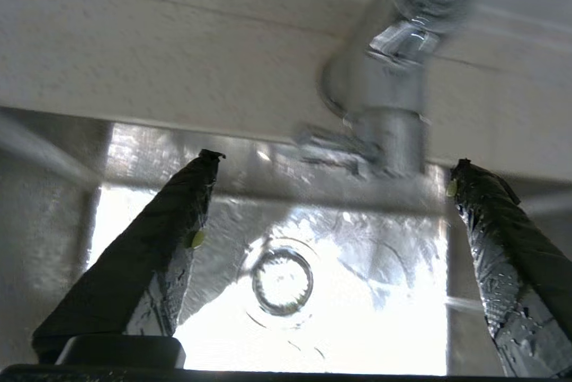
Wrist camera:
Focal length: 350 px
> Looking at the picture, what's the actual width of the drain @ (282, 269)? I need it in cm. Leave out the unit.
7.8
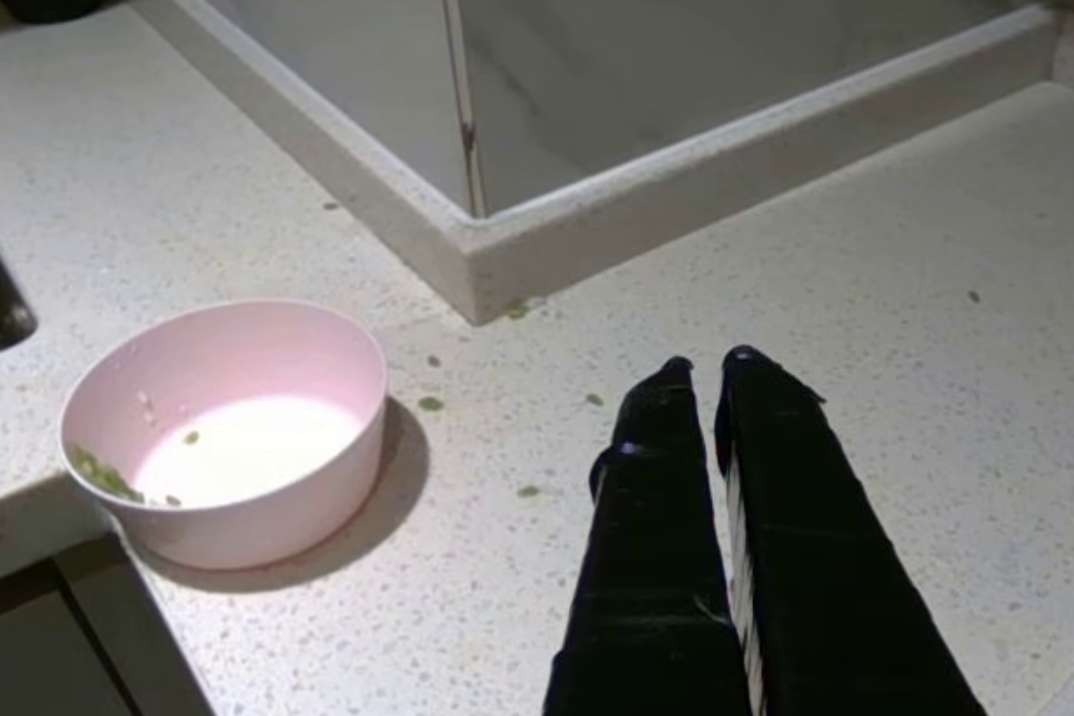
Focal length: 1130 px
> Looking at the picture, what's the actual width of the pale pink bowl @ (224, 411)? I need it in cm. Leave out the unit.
12.2
